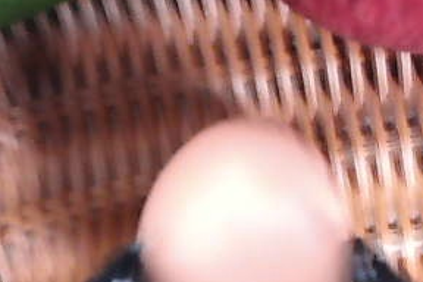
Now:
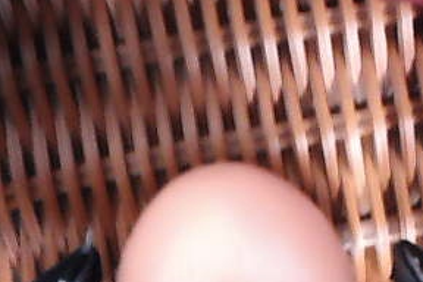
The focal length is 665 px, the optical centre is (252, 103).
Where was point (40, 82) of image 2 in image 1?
[55, 114]
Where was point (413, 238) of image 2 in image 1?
[389, 254]
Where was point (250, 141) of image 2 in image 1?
hidden
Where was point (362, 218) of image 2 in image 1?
hidden
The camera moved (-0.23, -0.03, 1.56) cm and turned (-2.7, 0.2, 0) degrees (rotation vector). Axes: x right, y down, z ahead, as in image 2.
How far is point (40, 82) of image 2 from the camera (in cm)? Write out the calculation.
Same point in image 1: (55, 114)
Lens distortion: small
Corrected for the turn = (55, 114) rotated by (2.7, -0.2, 0) degrees = (52, 83)
Parallax in x = 52 - 40 = 12 px
Pixels from centre = 52 - 252 = -200 px
Depth = (focal length * move right - pixels from centre * move ahead) / parallax = (665 * (-0.23) - (-200) * 1.56) / 12 = (-152.95 - (-312)) / 12 = 159.05 / 12 = 13.3 cm
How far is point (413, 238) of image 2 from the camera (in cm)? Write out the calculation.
Same point in image 1: (389, 254)
Lens distortion: small
Corrected for the turn = (389, 254) rotated by (2.7, -0.2, 0) degrees = (385, 221)
Parallax in x = 385 - 413 = -28 px
Pixels from centre = 385 - 252 = 133 px
Depth = (focal length * move right - pixels from centre * move ahead) / parallax = (665 * (-0.23) - 133 * 1.56) / (-28) = (-152.95 - 207.48) / (-28) = -360.43 / (-28) = 12.9 cm
